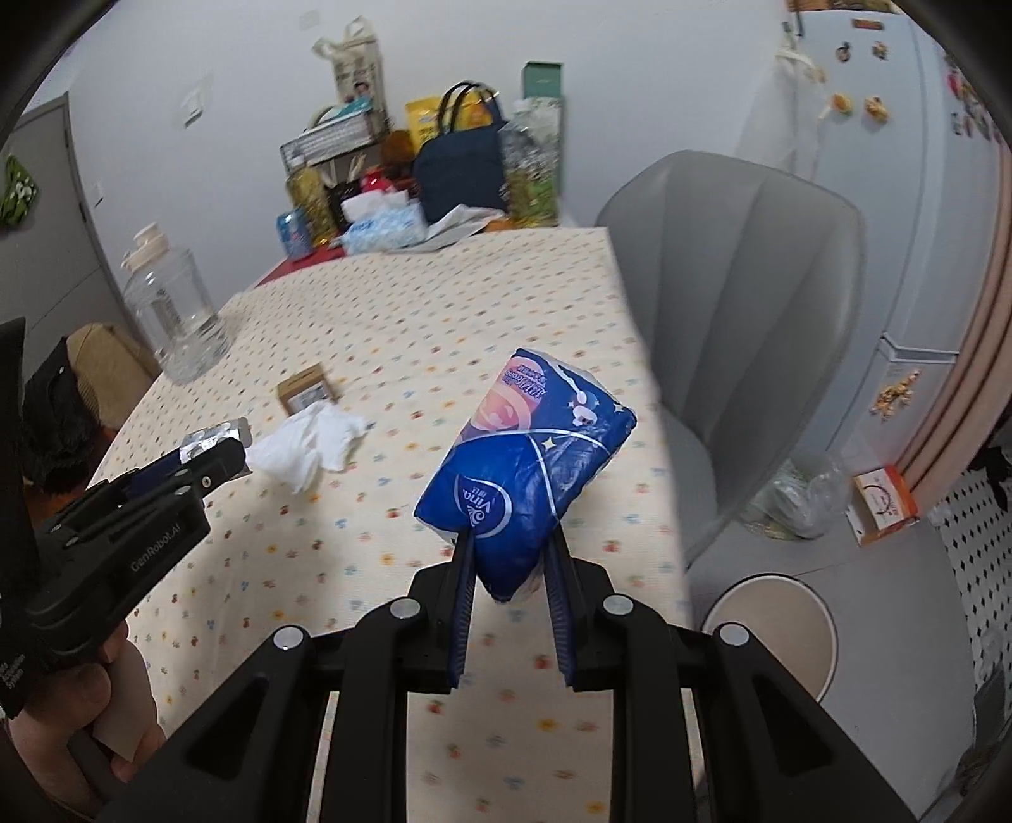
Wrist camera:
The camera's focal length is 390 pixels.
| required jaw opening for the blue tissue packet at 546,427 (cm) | 6.1 |
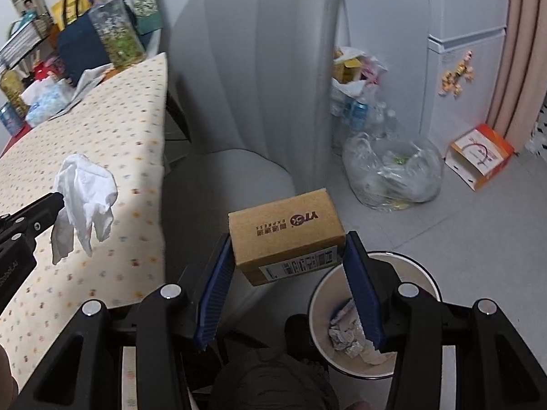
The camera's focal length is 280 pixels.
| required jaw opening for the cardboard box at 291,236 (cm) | 4.5 |
